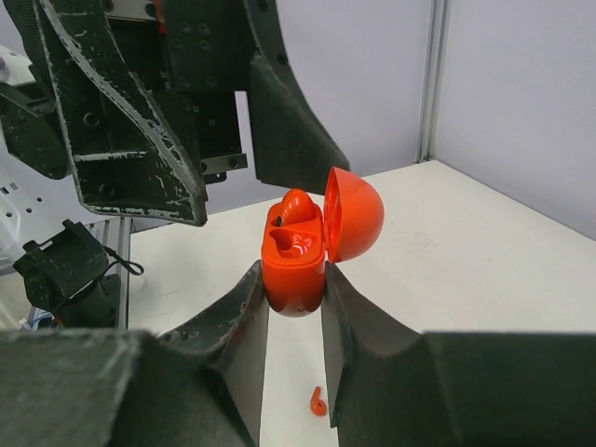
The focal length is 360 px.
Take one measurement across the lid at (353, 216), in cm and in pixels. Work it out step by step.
True size ≈ 2.8 cm
Edges: (350, 172), (357, 255)
Size in pixels = √((357 - 350)² + (255 - 172)²) = 83 px
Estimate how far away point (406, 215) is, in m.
0.669
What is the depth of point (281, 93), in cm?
17.2
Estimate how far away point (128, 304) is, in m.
0.527
